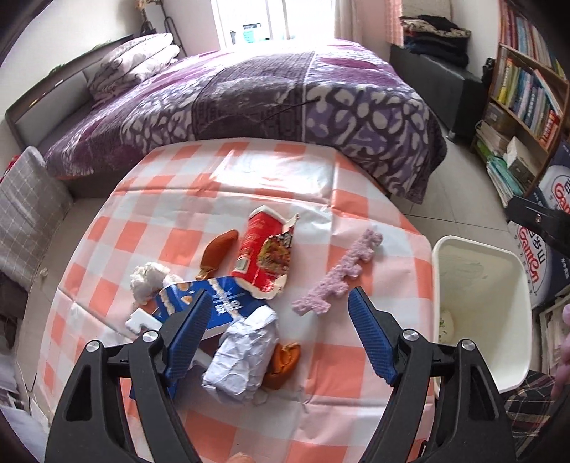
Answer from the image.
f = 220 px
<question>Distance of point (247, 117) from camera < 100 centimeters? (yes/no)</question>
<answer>yes</answer>
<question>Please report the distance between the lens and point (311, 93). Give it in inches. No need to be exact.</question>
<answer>15 inches</answer>
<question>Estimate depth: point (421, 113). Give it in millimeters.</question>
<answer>338 millimeters</answer>
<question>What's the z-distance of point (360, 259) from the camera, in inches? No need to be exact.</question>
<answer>10 inches</answer>
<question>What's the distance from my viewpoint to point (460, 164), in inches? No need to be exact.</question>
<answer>28 inches</answer>
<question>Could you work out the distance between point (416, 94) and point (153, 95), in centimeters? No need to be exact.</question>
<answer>78 centimeters</answer>
